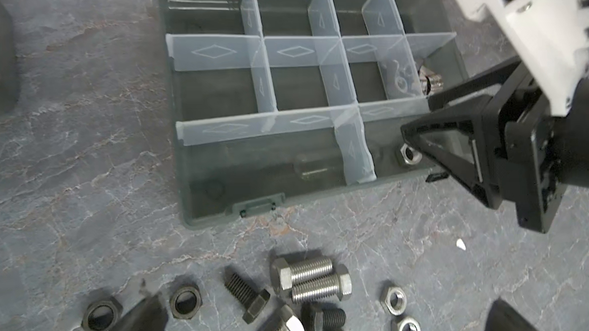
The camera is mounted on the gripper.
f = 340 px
jaw tips to the black screw located at (x=252, y=299) forward along the gripper's axis (cm) ... 10.7
gripper centering move for the silver nut located at (x=405, y=329) (cm; count right and down as positive) ... [7.6, 20.7]
fingertip-to-black screw located at (x=252, y=299) lateral offset (cm; use signs: + is right) ... -5.3
